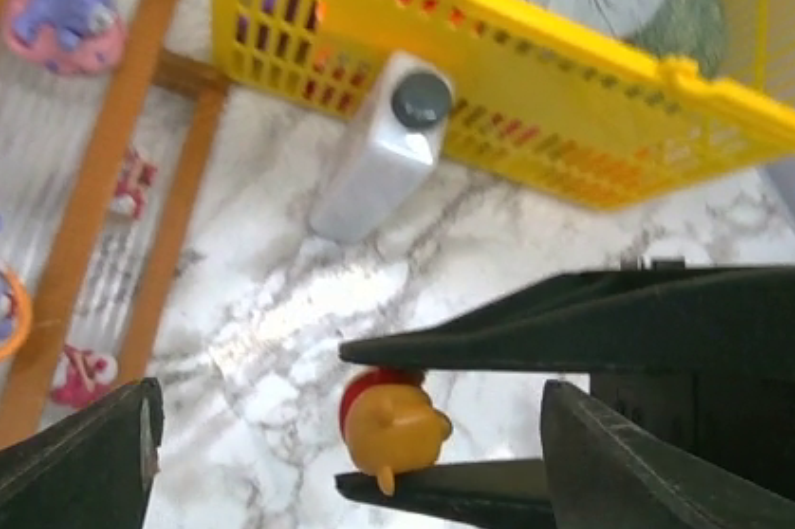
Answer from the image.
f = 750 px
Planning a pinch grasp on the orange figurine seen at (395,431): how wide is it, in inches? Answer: 1 in
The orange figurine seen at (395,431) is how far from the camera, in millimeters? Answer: 179 mm
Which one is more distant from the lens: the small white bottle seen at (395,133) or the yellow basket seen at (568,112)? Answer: the yellow basket
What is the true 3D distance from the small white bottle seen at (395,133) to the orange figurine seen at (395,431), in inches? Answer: 12 in
